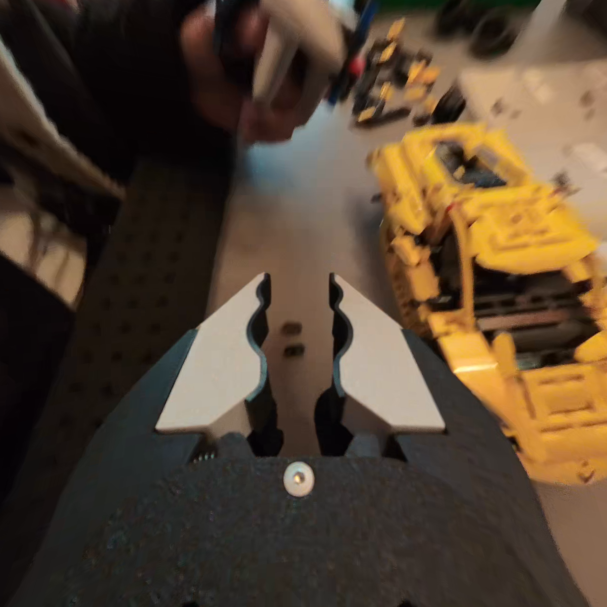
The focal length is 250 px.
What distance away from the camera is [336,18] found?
0.386ft

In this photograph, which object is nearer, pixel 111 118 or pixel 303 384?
pixel 303 384

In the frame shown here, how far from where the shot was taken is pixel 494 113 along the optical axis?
286 millimetres

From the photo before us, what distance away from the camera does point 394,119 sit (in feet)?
0.976

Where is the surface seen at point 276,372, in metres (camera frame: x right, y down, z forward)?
(-0.021, 0.052, 0.192)

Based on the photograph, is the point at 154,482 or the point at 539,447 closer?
the point at 154,482

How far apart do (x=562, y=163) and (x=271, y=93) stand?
282 mm

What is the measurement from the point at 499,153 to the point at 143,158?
1.086ft

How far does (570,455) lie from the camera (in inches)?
5.24

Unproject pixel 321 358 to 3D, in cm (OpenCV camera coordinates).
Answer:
(1.4, 4.2, 19.4)

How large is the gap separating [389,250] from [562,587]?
0.196 m

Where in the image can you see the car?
(492,279)

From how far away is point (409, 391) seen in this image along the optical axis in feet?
0.233

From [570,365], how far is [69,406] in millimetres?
309

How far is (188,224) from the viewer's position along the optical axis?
0.226 m

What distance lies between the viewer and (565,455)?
0.133 m

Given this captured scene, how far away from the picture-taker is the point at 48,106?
0.219 metres

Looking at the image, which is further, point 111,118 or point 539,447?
point 111,118
